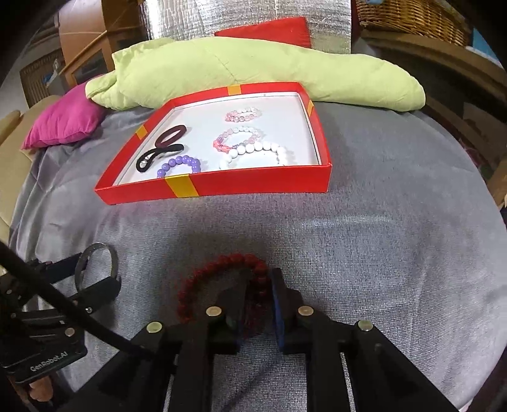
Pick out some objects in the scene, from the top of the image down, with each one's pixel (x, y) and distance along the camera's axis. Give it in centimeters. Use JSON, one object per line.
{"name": "pink bead bracelet", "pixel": [247, 114], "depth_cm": 26.3}
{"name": "maroon hair tie", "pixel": [160, 143], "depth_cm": 25.1}
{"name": "pink bead bracelet", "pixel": [217, 144], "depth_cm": 21.3}
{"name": "white bead bracelet", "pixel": [241, 149], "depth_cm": 19.8}
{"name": "black hair clip", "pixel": [144, 162], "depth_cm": 23.0}
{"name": "purple bead bracelet", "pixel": [195, 164], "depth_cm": 19.4}

